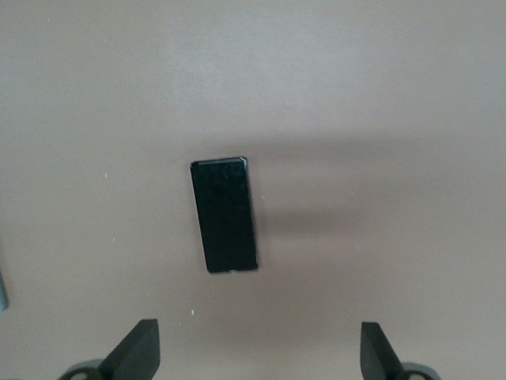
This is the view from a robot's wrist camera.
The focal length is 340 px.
With respect to the fingers, the black phone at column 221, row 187 is located on the left.
Ignoring sideways offset, the black phone is ahead of the fingertips along the gripper's axis by 289 mm.
In the end effector frame, the vertical misalignment between the approach axis and the black phone is 49 mm up.
